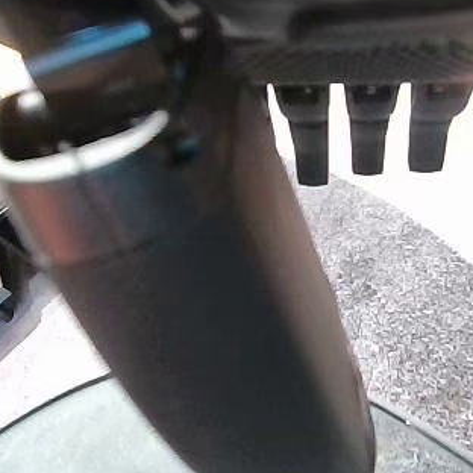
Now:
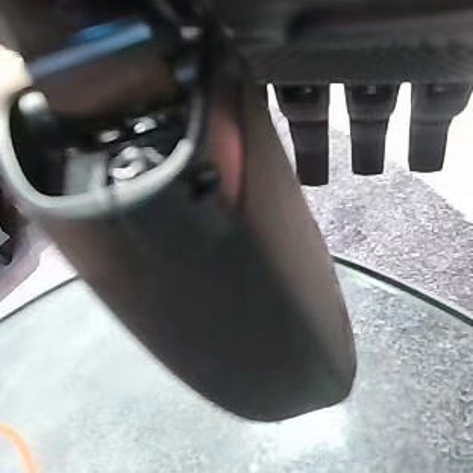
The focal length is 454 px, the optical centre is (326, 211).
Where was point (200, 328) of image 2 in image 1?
on the gripper
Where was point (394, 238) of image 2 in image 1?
[406, 293]
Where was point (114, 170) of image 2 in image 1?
moved
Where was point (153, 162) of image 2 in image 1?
moved
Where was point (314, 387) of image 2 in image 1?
on the gripper
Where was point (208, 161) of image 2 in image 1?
on the gripper
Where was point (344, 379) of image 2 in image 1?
on the gripper
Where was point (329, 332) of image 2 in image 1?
on the gripper
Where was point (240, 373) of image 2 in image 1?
on the gripper
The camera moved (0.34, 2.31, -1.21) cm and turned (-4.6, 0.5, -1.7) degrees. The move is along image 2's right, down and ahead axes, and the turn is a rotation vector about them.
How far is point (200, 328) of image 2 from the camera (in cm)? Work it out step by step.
In image 1: it moves with the camera, so can't triangulate
Depth by eye ≈ 5.5 cm
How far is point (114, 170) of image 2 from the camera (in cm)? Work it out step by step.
In image 1: it moved, so can't triangulate
Depth by eye ≈ 4.7 cm
